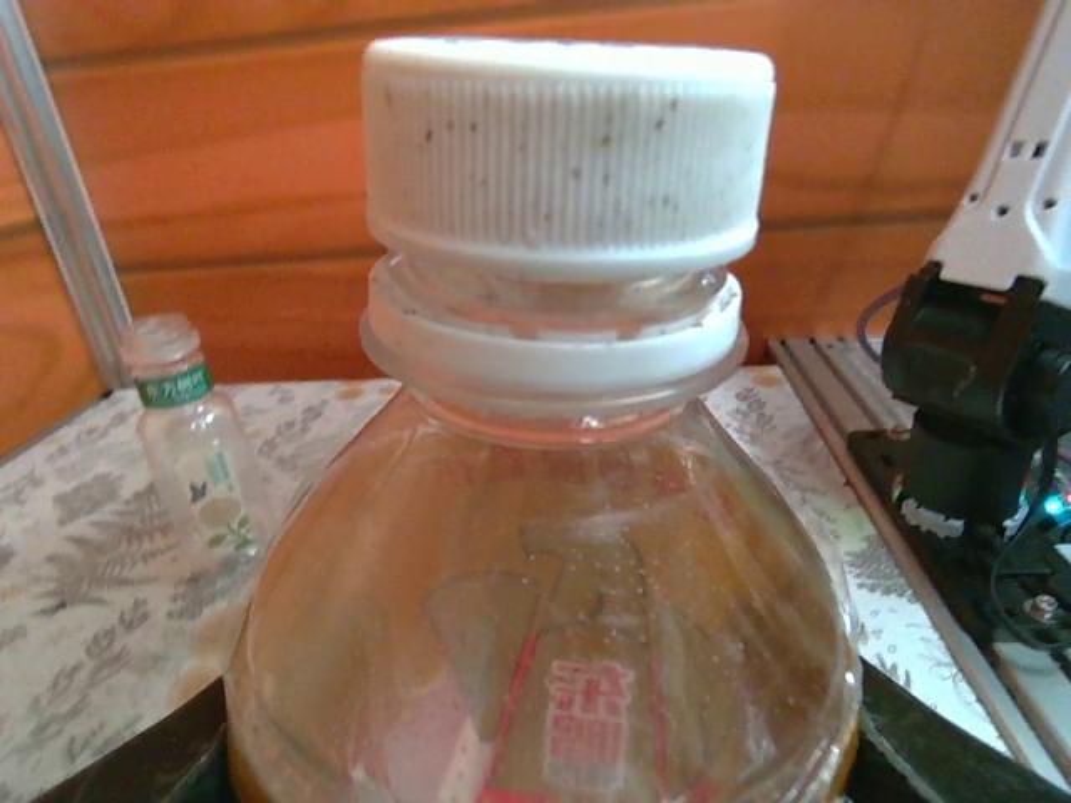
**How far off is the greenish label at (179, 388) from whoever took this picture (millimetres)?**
375 mm

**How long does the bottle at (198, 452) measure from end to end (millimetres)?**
155 mm

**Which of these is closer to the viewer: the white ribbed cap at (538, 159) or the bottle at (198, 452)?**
The white ribbed cap

